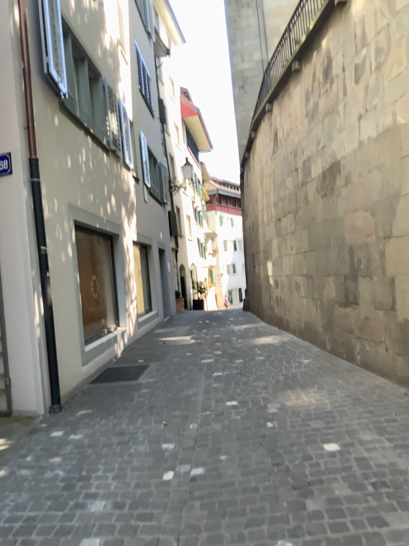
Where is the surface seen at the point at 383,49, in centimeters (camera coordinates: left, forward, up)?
(-164, 418, 204)

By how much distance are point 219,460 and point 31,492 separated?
3.88 ft

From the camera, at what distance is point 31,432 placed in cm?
389

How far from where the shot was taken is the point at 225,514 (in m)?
2.40

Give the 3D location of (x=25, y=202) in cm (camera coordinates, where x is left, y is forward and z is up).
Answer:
(176, 443, 67)

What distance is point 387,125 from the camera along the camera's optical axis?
412 centimetres

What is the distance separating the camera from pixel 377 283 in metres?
4.50

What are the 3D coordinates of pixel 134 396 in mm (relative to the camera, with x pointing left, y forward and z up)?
(750, 4781, -1319)

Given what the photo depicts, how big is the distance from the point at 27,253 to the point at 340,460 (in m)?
3.31

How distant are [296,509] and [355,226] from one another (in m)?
3.20

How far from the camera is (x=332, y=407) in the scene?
12.6 ft

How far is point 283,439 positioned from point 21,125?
12.3 ft

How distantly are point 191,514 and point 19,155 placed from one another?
141 inches

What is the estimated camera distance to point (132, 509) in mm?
2520

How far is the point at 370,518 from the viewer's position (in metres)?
2.20

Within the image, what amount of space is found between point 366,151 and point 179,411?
314cm

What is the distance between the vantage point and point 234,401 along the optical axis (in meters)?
4.34

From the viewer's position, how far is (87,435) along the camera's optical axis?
3.73 metres
